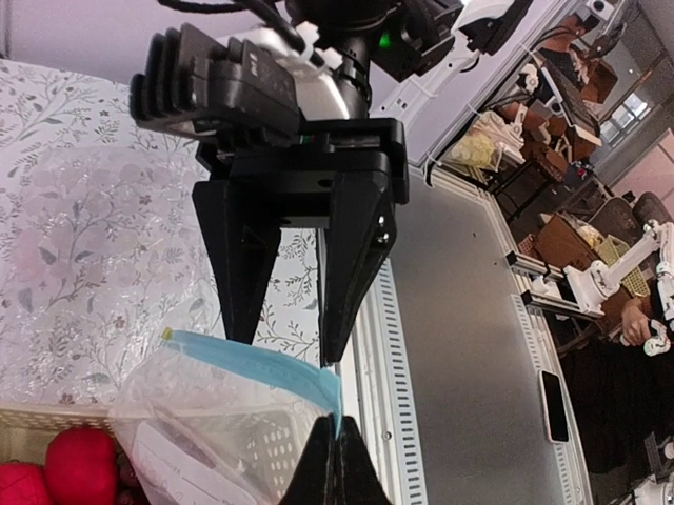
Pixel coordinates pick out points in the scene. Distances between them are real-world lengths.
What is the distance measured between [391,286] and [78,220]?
460mm

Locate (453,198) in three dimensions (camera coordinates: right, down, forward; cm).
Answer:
(29.2, -12.1, 83.7)

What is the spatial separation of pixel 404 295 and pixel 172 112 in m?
0.511

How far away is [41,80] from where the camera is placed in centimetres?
45.5

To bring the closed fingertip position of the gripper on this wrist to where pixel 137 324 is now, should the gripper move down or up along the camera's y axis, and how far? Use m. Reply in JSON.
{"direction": "down", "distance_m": 0.031}

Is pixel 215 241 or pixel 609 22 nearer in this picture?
pixel 215 241

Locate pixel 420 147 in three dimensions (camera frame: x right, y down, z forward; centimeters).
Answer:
(20.6, -23.6, 81.0)

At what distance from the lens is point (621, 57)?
3.032m

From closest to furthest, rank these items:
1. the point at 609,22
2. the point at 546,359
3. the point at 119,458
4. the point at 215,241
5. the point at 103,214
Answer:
the point at 215,241 → the point at 119,458 → the point at 103,214 → the point at 609,22 → the point at 546,359

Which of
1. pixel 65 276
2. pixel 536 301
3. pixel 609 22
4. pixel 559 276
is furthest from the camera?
pixel 559 276

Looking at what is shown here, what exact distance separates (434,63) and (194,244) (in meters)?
0.352

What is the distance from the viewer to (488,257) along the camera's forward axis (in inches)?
29.84

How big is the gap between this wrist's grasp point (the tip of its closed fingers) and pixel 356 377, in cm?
35.9

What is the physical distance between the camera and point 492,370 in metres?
0.555

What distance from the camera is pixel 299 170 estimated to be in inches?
5.81

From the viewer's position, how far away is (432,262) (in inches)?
25.49

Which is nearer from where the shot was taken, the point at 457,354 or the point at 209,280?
the point at 209,280

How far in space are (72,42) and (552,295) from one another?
4.158ft

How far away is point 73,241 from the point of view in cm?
35.4

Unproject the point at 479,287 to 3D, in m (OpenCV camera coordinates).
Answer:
(0.292, 0.080, 0.674)

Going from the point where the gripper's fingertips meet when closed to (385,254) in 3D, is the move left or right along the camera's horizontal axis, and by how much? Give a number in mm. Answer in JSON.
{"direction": "right", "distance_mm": 26}

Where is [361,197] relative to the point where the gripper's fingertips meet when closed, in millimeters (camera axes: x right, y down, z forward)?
(11, -72, 47)

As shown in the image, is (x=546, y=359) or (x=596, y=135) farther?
(x=596, y=135)

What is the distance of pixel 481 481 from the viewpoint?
41.2cm

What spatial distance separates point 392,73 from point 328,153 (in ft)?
0.407

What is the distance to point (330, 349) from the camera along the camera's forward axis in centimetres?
14.4

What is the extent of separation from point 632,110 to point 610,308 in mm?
4171
